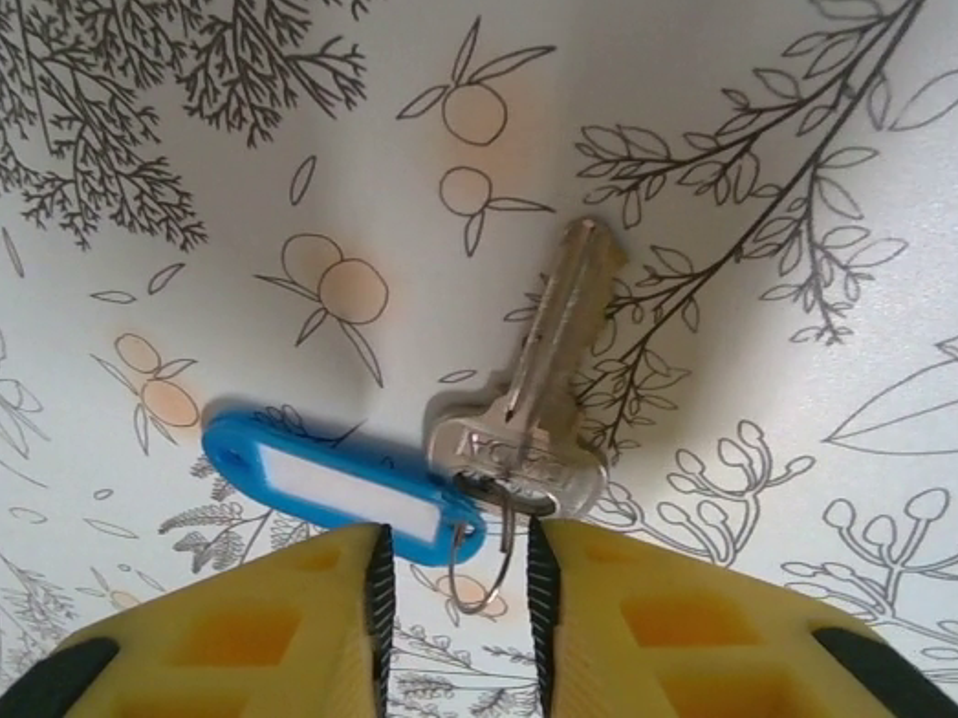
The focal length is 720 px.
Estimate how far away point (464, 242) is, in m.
0.082
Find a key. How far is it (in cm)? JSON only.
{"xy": [513, 451], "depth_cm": 10.1}
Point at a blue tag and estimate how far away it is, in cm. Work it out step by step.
Position in the image: (314, 480)
Edges: (204, 436), (481, 541)
Apparent size = sqrt((481 - 204)^2 + (541 - 436)^2) = 296 px
True size ≈ 4.8 cm
Distance = focal length * true size / apparent size = 720 * 4.8 / 296 = 11.7 cm
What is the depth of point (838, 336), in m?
0.075
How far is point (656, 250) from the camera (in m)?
0.075
